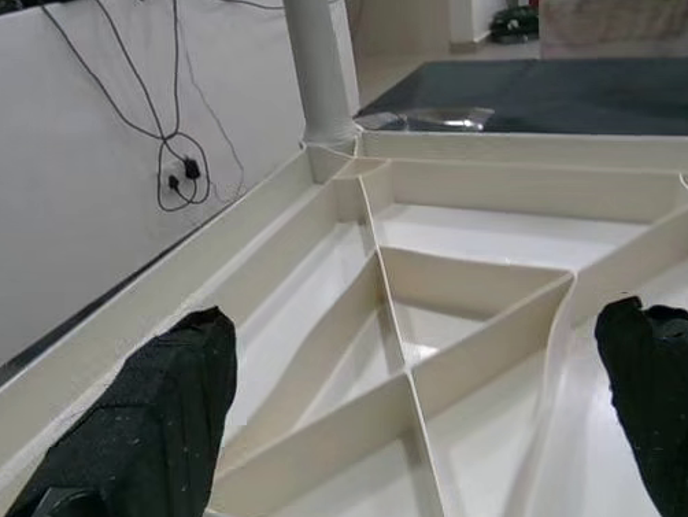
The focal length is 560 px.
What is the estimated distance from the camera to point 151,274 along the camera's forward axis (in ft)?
0.846

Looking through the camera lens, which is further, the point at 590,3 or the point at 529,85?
the point at 590,3

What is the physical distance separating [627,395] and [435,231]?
210 millimetres

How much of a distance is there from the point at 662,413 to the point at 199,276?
0.226 m

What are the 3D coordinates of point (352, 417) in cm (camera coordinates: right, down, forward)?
(0.3, 5.1, 17.6)

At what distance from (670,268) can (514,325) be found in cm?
9.2

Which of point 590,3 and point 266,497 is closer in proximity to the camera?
point 266,497

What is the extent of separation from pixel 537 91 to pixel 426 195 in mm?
254

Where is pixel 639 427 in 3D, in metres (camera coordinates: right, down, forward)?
(0.046, 0.026, 0.086)

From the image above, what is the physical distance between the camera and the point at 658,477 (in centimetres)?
8.1

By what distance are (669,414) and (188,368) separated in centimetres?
7.0

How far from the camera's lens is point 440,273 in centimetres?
23.2

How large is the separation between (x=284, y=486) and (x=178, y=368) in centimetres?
10.8

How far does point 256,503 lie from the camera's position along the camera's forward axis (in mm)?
168

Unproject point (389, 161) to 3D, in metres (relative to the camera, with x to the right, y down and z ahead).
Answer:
(0.028, -0.060, 0.341)

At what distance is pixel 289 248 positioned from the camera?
290 millimetres

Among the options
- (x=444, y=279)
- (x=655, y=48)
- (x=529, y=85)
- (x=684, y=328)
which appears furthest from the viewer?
(x=655, y=48)

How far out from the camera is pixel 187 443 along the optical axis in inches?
3.00

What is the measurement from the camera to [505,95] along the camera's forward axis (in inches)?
20.00

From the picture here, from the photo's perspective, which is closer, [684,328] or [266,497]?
[684,328]

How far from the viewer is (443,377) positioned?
0.613 ft

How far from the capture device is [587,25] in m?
0.932

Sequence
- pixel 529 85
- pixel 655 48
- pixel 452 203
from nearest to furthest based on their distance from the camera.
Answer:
pixel 452 203 → pixel 529 85 → pixel 655 48
